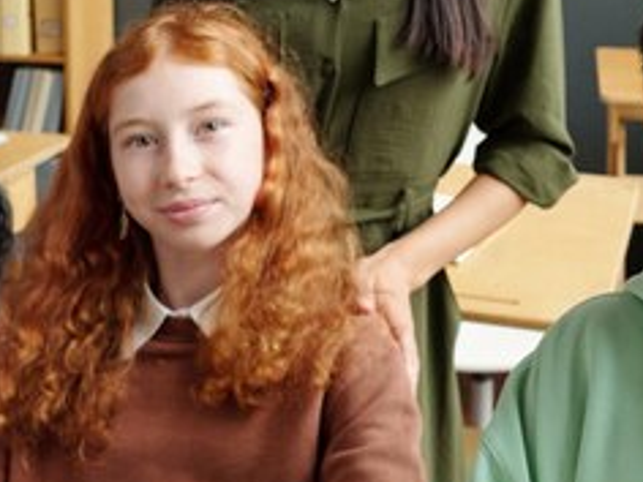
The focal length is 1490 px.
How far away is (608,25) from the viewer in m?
4.64

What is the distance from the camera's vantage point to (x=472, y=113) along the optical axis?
5.58 feet

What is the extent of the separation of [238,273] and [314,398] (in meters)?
0.13

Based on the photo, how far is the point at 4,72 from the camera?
4.89 meters

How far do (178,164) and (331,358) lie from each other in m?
0.21

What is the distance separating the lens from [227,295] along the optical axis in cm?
130

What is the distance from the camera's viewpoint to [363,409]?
1281mm

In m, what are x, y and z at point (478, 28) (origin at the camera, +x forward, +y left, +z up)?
(1.60, -0.17, 0.23)

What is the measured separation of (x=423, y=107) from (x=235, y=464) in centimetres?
52

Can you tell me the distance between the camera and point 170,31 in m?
1.36

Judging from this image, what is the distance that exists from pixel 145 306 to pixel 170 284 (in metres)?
0.03

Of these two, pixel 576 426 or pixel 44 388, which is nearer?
pixel 576 426

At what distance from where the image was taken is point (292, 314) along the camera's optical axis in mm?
1294

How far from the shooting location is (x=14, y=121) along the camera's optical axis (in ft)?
15.5

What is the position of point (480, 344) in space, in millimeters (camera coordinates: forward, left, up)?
(2278, -244, -158)

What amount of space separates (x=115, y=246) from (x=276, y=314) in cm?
19

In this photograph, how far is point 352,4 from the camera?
1.60 meters

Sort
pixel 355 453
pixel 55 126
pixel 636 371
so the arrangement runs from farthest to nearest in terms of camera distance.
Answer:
1. pixel 55 126
2. pixel 355 453
3. pixel 636 371

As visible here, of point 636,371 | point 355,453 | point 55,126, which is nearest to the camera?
point 636,371

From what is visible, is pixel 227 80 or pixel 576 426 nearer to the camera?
pixel 576 426

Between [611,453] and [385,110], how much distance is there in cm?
74

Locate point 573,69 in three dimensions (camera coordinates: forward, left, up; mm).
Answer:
(4654, -794, 540)

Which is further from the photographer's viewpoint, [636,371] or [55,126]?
[55,126]
